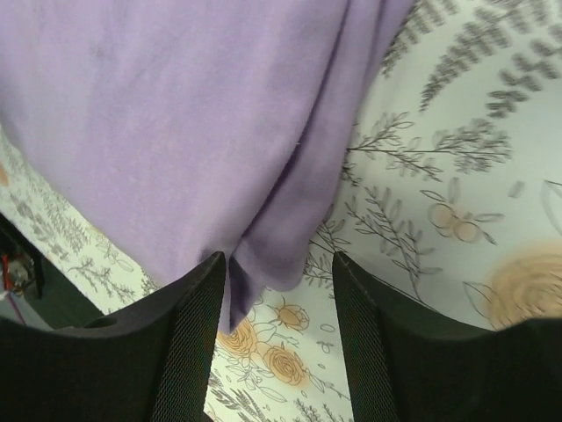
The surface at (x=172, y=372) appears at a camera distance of 3.1 inches.
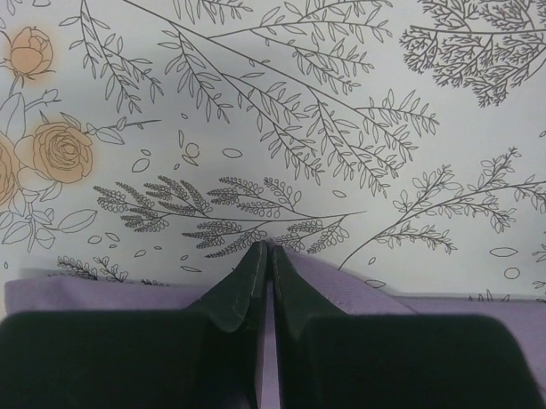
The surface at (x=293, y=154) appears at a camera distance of 5.6 inches.
